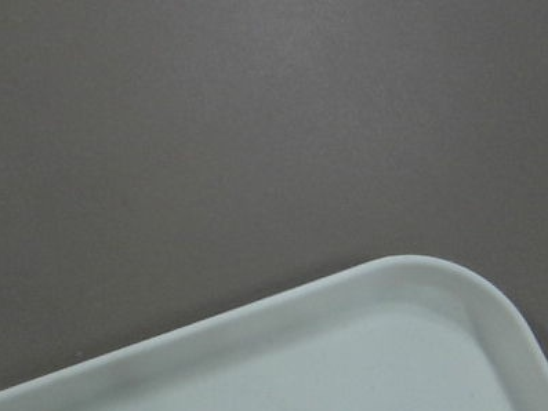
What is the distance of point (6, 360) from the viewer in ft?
0.566

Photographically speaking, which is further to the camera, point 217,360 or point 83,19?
point 83,19

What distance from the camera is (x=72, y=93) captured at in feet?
0.685

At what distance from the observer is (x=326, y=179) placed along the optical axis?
0.207 m

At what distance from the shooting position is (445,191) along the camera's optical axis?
210mm

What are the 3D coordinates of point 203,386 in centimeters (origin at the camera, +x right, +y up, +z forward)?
(-2.0, -5.1, 17.5)

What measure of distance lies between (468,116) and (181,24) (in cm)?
10.2

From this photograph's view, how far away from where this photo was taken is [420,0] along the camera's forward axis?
0.239 metres

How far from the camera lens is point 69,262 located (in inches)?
7.32

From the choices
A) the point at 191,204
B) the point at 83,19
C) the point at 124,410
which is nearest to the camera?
the point at 124,410

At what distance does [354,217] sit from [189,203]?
0.168 ft

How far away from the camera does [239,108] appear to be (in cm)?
21.3

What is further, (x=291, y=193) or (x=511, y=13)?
(x=511, y=13)

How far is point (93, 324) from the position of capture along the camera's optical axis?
18.0 centimetres

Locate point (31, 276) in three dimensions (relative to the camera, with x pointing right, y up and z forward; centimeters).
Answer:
(-7.1, -2.1, 18.3)

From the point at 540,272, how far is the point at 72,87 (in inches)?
6.28

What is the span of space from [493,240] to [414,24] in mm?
83

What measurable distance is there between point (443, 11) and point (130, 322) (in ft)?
0.509

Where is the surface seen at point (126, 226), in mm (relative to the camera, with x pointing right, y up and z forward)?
(-45, -6, 193)

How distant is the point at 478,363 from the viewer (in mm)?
187

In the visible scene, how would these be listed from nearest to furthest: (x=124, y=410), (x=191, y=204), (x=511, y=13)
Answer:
(x=124, y=410) → (x=191, y=204) → (x=511, y=13)

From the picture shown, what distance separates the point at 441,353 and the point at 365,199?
53mm

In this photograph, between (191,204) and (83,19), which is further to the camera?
(83,19)
